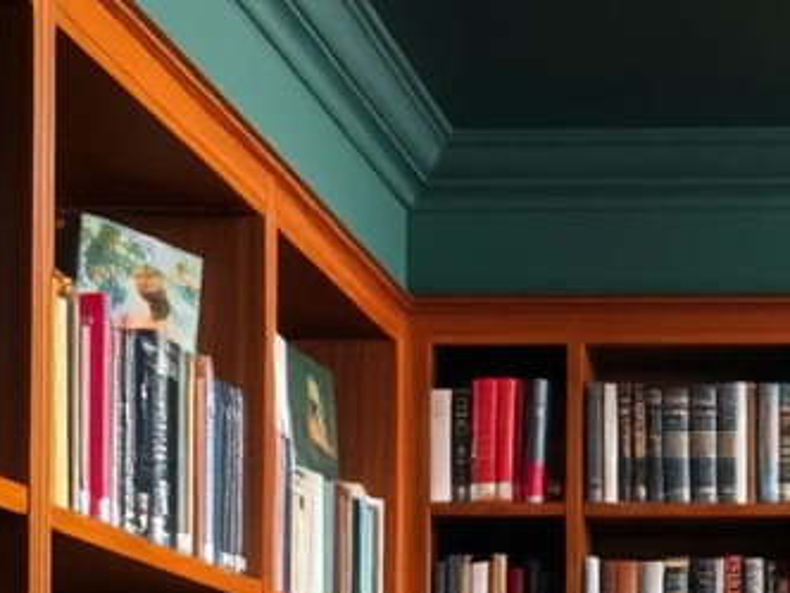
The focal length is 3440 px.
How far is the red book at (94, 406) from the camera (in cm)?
434.0
